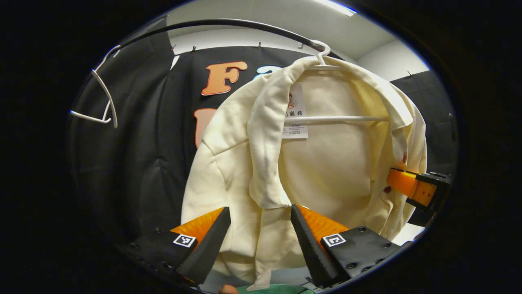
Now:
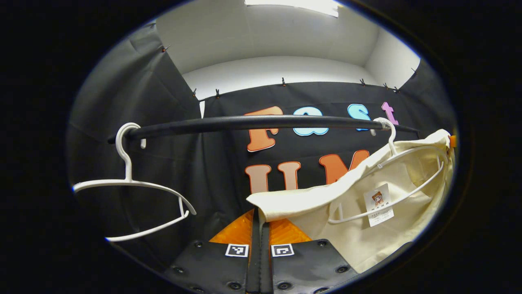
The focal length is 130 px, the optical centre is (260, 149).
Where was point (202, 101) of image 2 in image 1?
[177, 55]
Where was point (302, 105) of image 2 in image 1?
[269, 64]
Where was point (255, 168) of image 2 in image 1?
[204, 112]
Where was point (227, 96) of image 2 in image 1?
[202, 52]
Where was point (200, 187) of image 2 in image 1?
[149, 129]
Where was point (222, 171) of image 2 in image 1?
[173, 116]
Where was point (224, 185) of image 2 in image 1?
[171, 130]
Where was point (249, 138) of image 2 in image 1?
[207, 83]
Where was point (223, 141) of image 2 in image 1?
[183, 88]
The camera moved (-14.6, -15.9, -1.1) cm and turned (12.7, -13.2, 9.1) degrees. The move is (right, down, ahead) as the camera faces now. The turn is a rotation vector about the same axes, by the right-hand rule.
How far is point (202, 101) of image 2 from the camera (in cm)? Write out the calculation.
In image 1: (177, 55)
Lens distortion: too large to triangulate
Estimated depth ≈ 109.0 cm
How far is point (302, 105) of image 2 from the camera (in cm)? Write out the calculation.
In image 1: (269, 64)
Lens distortion: too large to triangulate
Estimated depth ≈ 83.6 cm
